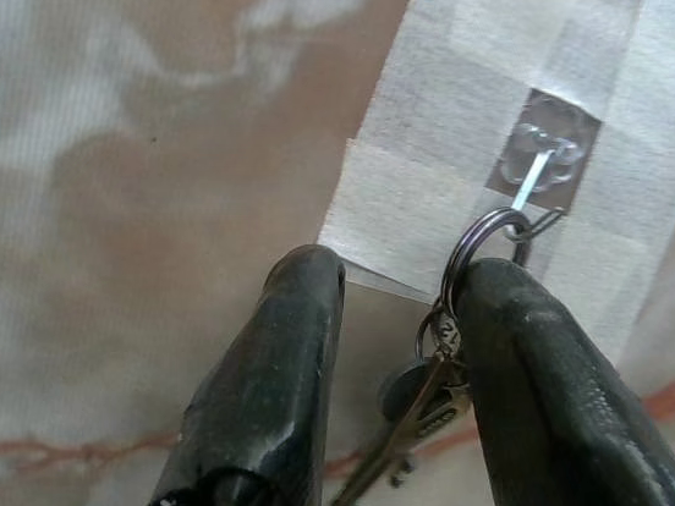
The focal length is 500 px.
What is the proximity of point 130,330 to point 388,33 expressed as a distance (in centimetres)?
9.3

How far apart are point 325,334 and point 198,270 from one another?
0.058 meters

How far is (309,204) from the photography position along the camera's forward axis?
118 millimetres

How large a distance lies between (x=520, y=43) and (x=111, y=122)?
0.299 feet

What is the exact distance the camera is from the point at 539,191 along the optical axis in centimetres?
12.5

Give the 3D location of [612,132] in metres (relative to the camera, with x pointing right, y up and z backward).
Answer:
(0.069, 0.030, -0.122)

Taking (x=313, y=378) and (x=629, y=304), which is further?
(x=629, y=304)

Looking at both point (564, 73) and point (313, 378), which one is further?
point (564, 73)

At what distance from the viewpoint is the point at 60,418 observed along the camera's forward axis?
0.434 ft

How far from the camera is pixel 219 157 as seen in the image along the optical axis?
111mm

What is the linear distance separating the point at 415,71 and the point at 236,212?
52 mm

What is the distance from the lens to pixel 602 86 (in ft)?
0.384

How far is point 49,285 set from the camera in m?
0.117

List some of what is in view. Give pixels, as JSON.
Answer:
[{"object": "key ring", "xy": [483, 249]}, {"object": "small wire hook", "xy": [538, 169]}]

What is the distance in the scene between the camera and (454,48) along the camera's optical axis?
0.109m

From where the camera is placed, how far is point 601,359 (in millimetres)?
65

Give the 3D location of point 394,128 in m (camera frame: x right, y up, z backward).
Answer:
(0.013, 0.029, -0.114)

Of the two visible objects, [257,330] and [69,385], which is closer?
[257,330]
